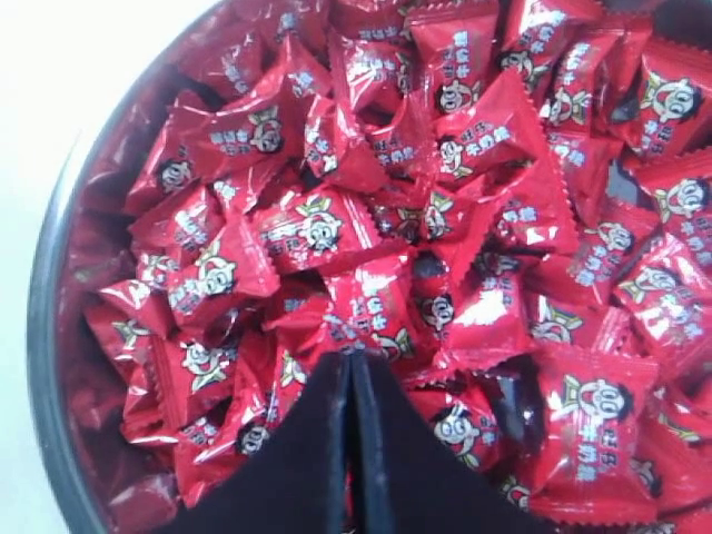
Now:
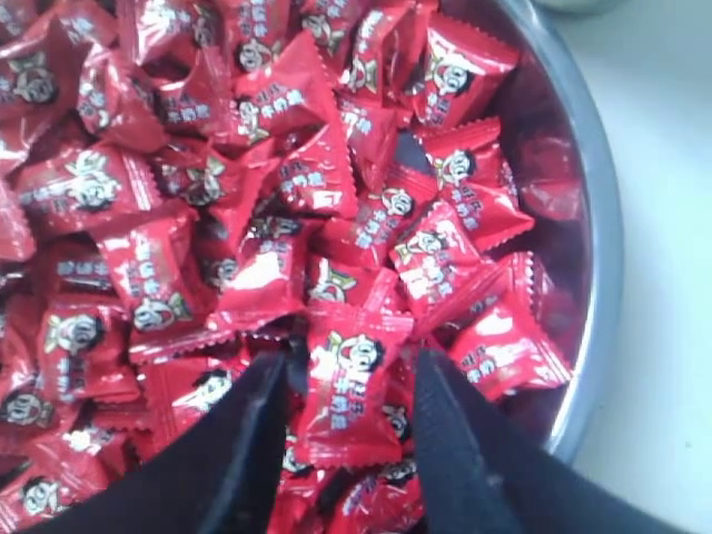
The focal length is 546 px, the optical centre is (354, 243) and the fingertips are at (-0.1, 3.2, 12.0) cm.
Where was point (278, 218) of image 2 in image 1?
[496, 254]
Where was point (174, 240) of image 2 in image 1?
[399, 277]
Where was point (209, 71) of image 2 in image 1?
[414, 115]
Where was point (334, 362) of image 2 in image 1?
[575, 407]
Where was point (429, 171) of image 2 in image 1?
[647, 204]
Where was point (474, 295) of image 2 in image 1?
out of view
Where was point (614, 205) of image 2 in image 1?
out of view
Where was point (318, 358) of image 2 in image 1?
[556, 403]
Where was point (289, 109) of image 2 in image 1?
[495, 146]
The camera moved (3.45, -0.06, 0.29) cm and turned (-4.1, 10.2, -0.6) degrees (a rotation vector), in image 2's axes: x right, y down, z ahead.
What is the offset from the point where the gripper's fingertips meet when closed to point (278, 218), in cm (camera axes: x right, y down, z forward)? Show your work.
Match in image 1: (496, 254)
Lens distortion: small
Without the rotation = (496, 254) rotated by (4.1, -10.2, 0.6) degrees = (396, 216)
Disparity in x = 396 - 278 = 118 px
Pixels from centre = 396 - 354 = 42 px
Depth = (focal length · move right - pixels from centre · move ahead) / disparity = (546 · 3.45 - 42 · 0.29) / 118 = (1883.7 - 12.18) / 118 = 1871.52 / 118 = 15.9 cm
Right of the camera = (x - centre x) · depth / focal length = (278 - 354) · 15.9 / 546 = -2.2 cm
Down from the camera = (y - centre y) · depth / focal length = (218 - 243) · 15.9 / 546 = -0.7 cm
From the fingertips = (right, down, depth) - fingertips = (-2.2, -0.7, 15.9) - (-0.1, 3.2, 12.0) = (-2.1, -3.9, 3.9) cm
Between the fingers? no
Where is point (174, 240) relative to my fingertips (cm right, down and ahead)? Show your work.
Match in image 1: (399, 277)
Lens distortion: small
Without the rotation = (399, 277) rotated by (4.1, -10.2, 0.6) degrees = (301, 238)
Disparity in x = 301 - 174 = 127 px
Pixels from centre = 301 - 354 = -53 px
Depth = (focal length · move right - pixels from centre · move ahead) / disparity = (546 · 3.45 - (-53) · 0.29) / 127 = (1883.7 - (-15.37)) / 127 = 1899.07 / 127 = 15.0 cm
Right of the camera = (x - centre x) · depth / focal length = (174 - 354) · 15.0 / 546 = -4.9 cm
Down from the camera = (y - centre y) · depth / focal length = (240 - 243) · 15.0 / 546 = -0.1 cm
From the fingertips = (right, down, depth) - fingertips = (-4.9, -0.1, 15.0) - (-0.1, 3.2, 12.0) = (-4.8, -3.3, 3.0) cm
Between the fingers? no
